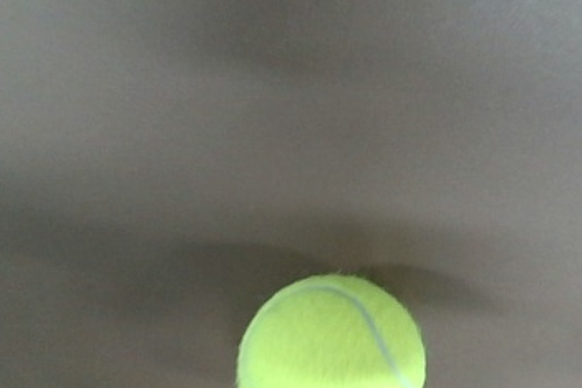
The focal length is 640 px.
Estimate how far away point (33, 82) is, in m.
0.234
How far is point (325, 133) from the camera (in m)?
0.233
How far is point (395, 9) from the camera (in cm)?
21.4
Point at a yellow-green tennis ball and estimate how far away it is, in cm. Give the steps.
Location: (332, 357)
Edges: (237, 370), (425, 370)
Apparent size = 425 − 237 = 188 px
Physical size ≈ 6.6 cm
Depth = focal length × physical size ÷ apparent size = 640 × 6.6 ÷ 188 = 22.5 cm
